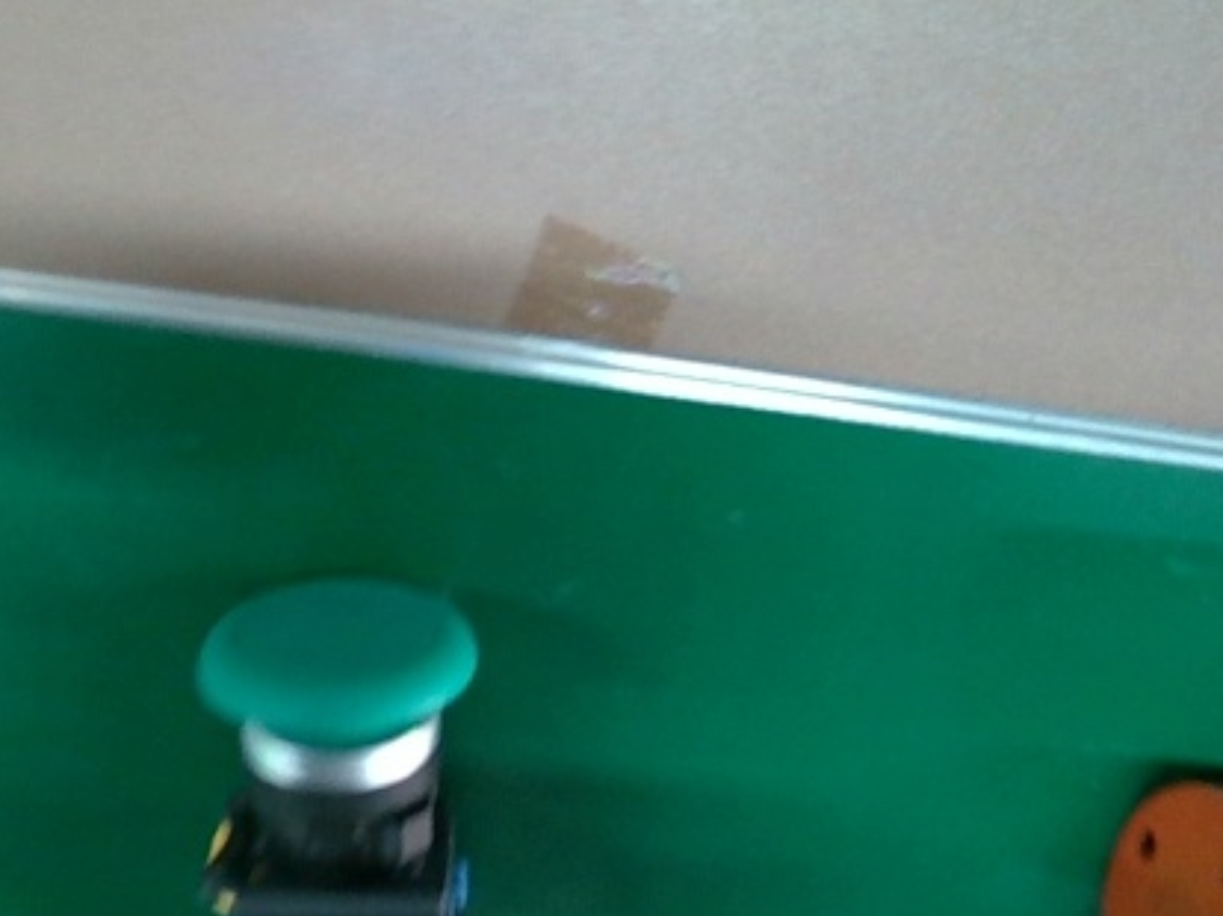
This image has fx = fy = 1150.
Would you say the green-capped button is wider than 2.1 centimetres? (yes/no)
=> Yes
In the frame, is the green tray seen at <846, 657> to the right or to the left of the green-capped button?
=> Right
